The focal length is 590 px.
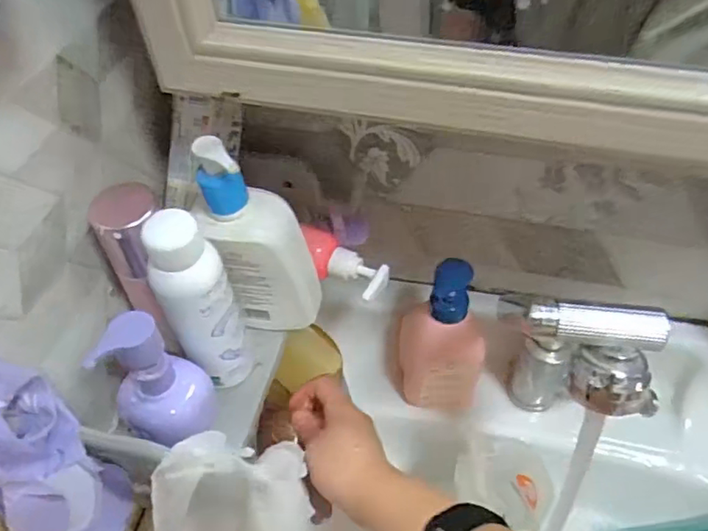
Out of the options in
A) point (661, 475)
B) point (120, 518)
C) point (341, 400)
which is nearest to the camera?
point (120, 518)

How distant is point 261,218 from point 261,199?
19 millimetres

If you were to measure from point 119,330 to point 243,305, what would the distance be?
0.126m

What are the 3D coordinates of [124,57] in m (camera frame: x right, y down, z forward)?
(-0.167, -0.151, 0.430)

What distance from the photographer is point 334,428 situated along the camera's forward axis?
467 mm

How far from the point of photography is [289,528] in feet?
1.307

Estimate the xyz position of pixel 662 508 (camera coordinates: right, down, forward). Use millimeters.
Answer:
(319, 252, 612)

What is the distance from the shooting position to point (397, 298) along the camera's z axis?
632 millimetres

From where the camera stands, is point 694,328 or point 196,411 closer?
point 196,411

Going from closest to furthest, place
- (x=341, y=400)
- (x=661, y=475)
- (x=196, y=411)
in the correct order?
1. (x=196, y=411)
2. (x=341, y=400)
3. (x=661, y=475)

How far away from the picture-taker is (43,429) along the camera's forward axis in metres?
0.349

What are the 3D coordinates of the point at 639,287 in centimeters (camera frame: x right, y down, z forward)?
(31.3, 2.5, 64.8)

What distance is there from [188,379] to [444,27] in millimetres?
606

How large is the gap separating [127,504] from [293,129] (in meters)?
0.329

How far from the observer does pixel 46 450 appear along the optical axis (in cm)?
34.9

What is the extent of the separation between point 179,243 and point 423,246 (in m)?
0.320

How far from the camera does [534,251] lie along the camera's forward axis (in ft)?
1.970

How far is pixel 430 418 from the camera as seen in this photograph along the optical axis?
0.621 meters

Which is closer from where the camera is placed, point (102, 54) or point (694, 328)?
point (102, 54)

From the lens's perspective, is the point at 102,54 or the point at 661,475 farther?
the point at 661,475

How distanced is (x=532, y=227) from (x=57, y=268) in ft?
1.388

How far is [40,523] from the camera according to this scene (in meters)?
0.328

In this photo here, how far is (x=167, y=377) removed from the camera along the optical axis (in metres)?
0.414
